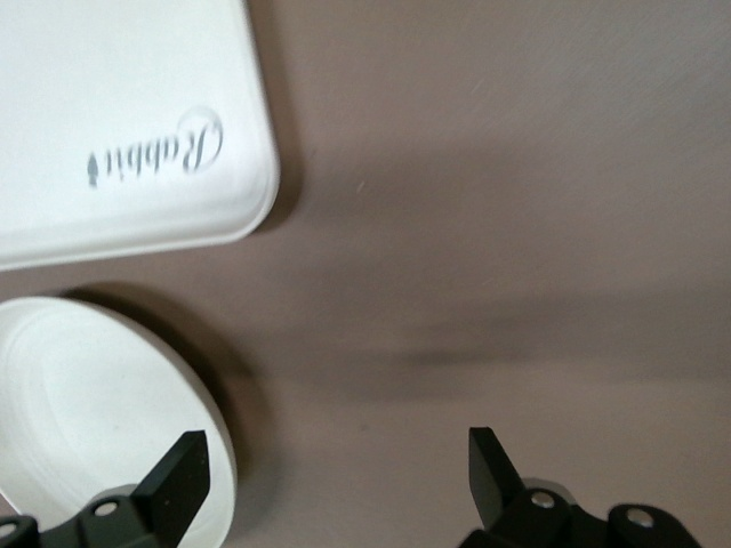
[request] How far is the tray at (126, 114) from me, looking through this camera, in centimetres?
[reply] 21.3 centimetres
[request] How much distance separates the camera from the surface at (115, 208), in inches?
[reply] 9.0 inches
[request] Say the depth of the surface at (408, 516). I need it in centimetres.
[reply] 24.8 centimetres
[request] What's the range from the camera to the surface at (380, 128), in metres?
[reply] 0.189 metres
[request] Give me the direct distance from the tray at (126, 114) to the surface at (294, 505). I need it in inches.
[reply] 9.3 inches
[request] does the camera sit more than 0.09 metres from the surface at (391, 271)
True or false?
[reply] true
